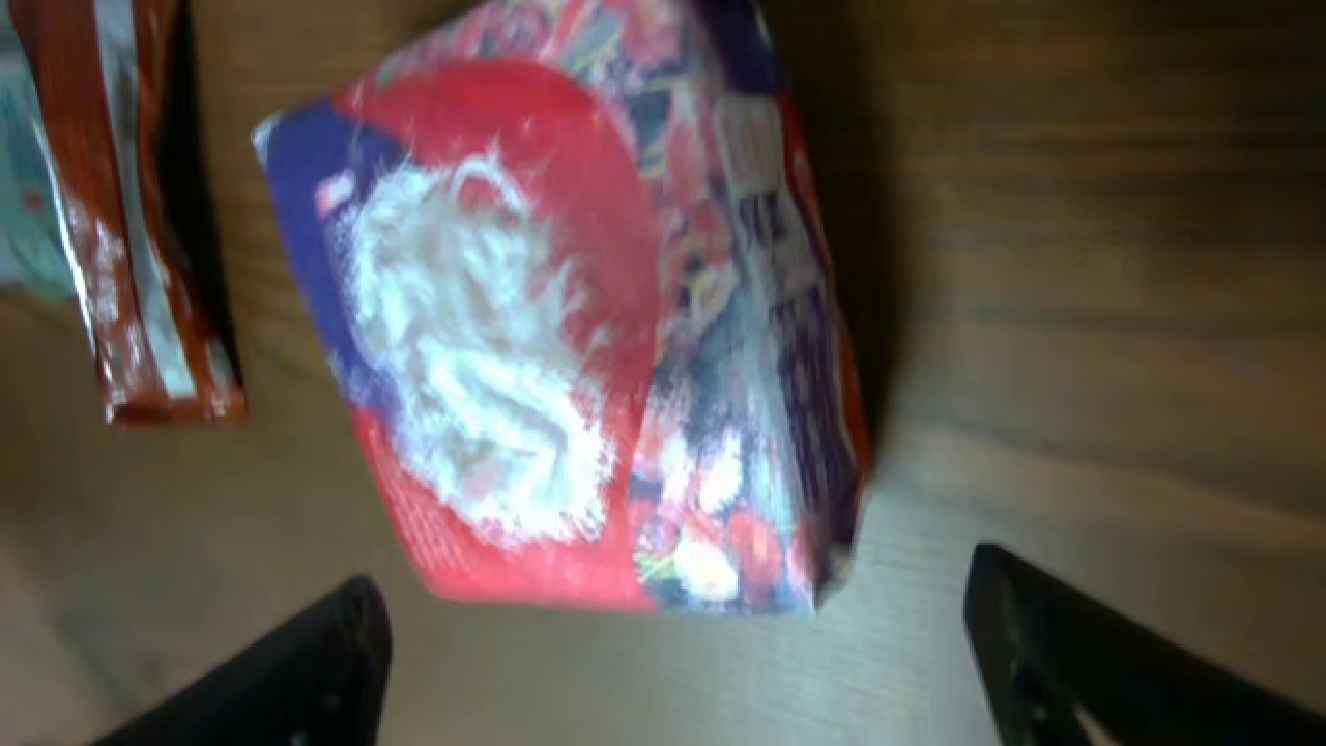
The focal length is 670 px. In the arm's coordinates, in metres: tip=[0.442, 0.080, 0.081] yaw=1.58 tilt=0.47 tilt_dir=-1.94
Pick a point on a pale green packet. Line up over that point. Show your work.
Pale green packet: pixel (34, 266)
Where the gripper would land: (743, 504)
Gap right in the picture ≈ -0.281 m
Gap up in the picture ≈ 0.030 m
Picture right, in the arm's axes = (cos(yaw), sin(yaw)) = (cos(1.58), sin(1.58)) = (-0.009, 1.000)
Picture up, in the arm's axes = (-sin(yaw), cos(yaw)) = (-1.000, -0.009)
Move = gap right × picture right + gap up × picture up = -0.281 × (-0.009, 1.000) + 0.030 × (-1.000, -0.009) = (-0.027, -0.281) m
New position = tip + move = (0.442, 0.080) + (-0.027, -0.281) = (0.415, -0.201) m
Length of the move = √((-0.027)² + (-0.281)²) = 0.282 m
Lined up to begin with (within 0.02 m)? 0.282 ≥ 0.02, so no
